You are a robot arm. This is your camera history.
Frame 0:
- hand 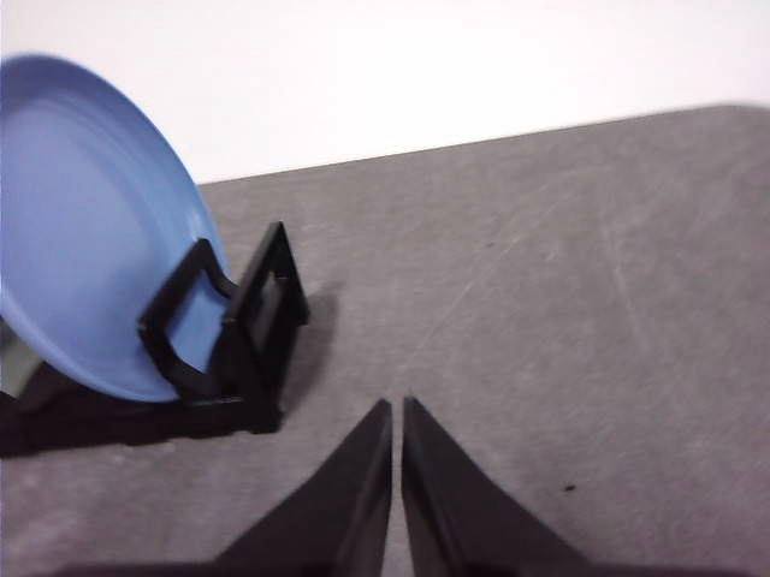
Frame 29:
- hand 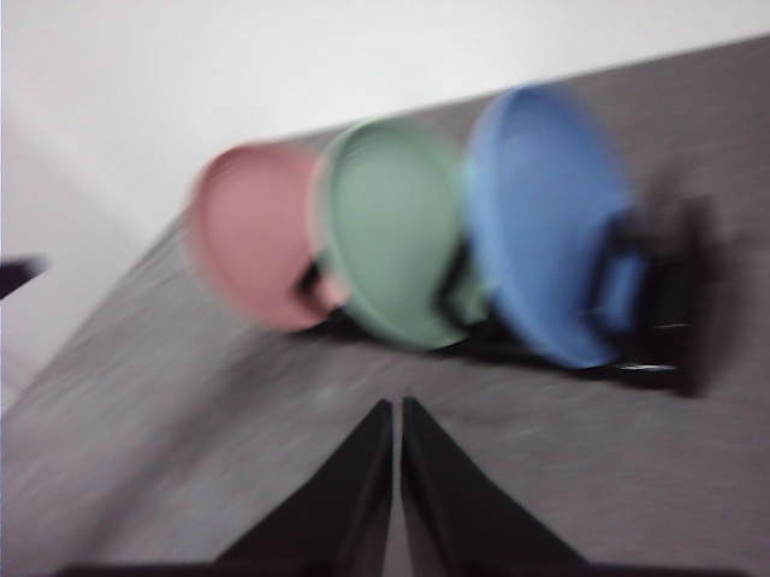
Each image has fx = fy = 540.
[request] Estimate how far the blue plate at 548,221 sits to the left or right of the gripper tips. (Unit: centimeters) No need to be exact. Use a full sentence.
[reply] Lining my fingers up with the blue plate at 548,221 takes a sideways move of 11 cm right.
